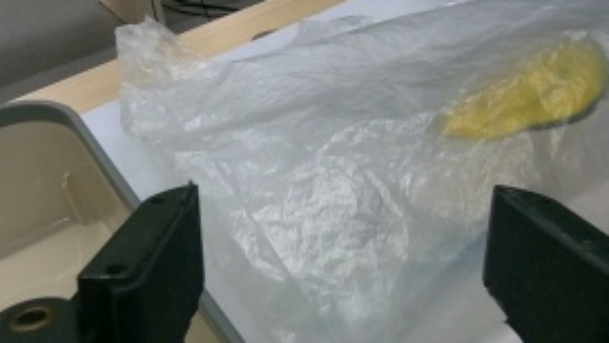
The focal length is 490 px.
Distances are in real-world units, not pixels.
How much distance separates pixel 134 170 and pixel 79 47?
1.740 m

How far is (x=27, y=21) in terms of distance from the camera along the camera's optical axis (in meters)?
2.005

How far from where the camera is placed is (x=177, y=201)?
3.67 inches

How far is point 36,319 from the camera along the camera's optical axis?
0.216 feet

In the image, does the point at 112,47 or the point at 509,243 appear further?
the point at 112,47

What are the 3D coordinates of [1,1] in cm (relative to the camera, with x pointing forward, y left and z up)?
(213.6, 133.3, 75.0)

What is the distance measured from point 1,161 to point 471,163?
0.852ft

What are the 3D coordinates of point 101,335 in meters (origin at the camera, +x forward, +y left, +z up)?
(0.068, 0.029, -0.023)

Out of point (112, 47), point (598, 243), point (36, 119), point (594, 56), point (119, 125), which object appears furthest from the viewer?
point (112, 47)

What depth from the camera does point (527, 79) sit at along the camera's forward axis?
0.284 m

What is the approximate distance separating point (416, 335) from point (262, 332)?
0.268ft

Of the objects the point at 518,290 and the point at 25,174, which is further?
the point at 25,174

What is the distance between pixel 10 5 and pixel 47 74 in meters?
0.662

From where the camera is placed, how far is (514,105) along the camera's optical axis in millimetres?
277

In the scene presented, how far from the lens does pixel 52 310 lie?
6.6cm

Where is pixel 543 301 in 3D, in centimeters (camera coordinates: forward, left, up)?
(8.4, -4.2, -2.3)

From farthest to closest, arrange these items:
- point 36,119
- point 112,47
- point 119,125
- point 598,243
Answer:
point 112,47, point 119,125, point 36,119, point 598,243

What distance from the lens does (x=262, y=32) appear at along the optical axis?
0.528 m

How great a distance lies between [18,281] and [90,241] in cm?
4.4

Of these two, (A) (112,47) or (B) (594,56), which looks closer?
(B) (594,56)

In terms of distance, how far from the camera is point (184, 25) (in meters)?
1.912

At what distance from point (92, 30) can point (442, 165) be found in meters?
2.011

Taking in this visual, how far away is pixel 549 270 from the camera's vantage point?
0.269 ft
